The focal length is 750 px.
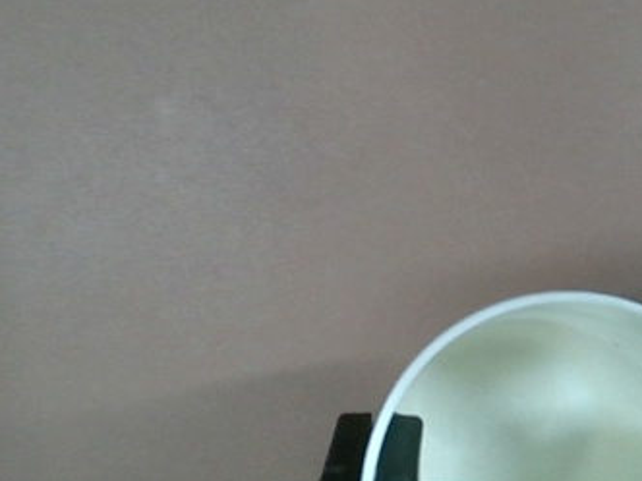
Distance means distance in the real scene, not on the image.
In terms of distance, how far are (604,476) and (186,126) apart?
18.9 cm

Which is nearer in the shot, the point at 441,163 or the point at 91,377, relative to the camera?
the point at 441,163

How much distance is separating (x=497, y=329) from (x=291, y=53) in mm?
139

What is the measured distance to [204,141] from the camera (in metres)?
0.287

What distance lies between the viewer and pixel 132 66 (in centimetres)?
29.0

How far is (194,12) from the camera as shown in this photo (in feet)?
0.940

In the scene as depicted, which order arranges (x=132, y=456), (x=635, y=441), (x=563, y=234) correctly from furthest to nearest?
1. (x=132, y=456)
2. (x=563, y=234)
3. (x=635, y=441)

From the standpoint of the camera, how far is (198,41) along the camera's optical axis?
11.28 inches

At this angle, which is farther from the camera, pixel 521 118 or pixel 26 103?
pixel 26 103

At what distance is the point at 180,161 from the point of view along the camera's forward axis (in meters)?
0.288

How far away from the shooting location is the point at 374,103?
0.277 metres

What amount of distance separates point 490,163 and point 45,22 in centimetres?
17.6

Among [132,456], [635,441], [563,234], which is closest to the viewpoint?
[635,441]

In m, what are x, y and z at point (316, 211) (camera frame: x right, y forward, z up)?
(-0.001, 0.281, 0.011)

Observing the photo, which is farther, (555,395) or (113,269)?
(113,269)

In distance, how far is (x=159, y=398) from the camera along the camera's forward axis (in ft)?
0.952

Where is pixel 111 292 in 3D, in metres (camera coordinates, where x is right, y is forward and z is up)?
(-0.077, 0.293, -0.019)

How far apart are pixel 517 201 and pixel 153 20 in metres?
0.152

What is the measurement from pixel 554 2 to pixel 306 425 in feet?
0.596

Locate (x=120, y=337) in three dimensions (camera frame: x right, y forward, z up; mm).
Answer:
(-73, 292, -35)

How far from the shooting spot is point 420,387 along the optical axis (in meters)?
0.200

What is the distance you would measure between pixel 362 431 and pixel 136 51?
0.190 metres

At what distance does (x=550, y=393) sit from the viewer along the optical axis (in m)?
0.195
